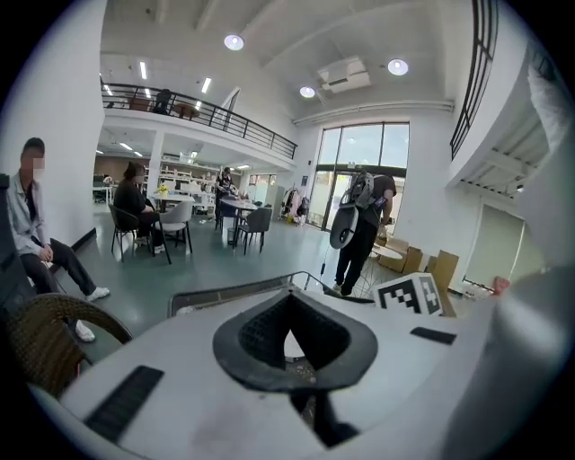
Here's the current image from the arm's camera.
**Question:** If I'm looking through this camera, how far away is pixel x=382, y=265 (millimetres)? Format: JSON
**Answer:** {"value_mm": 2745}

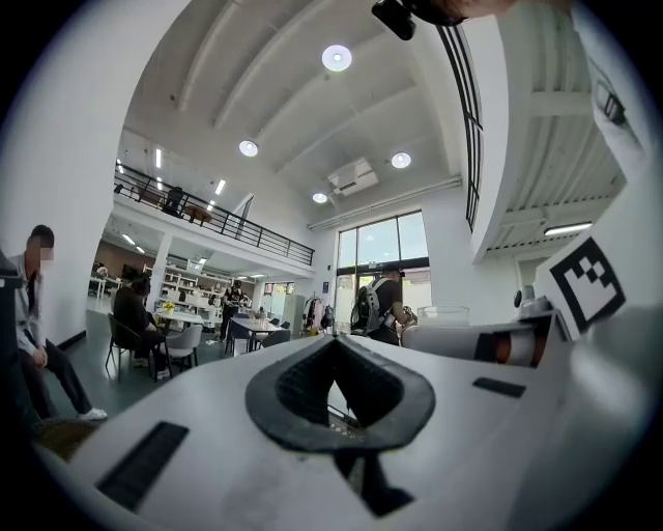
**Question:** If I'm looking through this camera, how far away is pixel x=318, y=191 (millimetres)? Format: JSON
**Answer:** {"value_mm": 6200}

